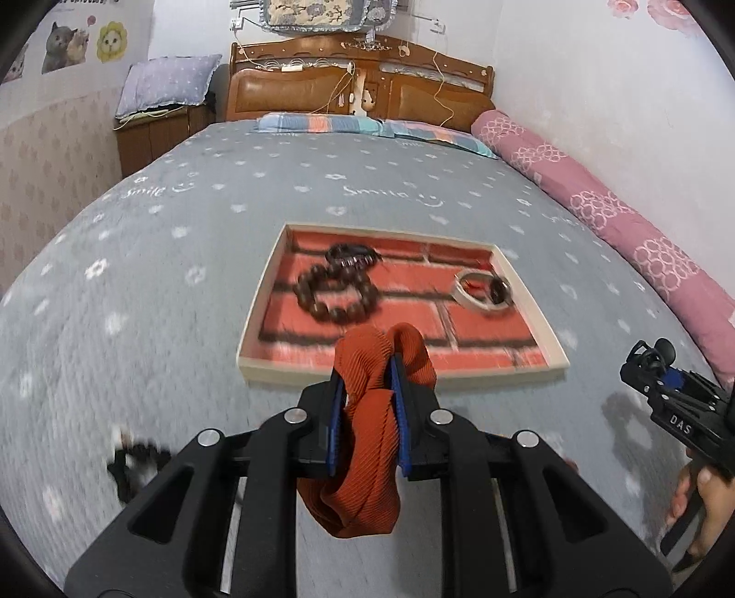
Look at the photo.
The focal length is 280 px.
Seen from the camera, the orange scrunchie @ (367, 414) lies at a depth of 3.4 in.
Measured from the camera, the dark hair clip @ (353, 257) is 14.7 in away.
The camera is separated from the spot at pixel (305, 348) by 10.6 in.
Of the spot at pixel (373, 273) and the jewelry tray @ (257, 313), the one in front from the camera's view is the jewelry tray @ (257, 313).
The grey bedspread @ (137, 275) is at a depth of 11.9 in.
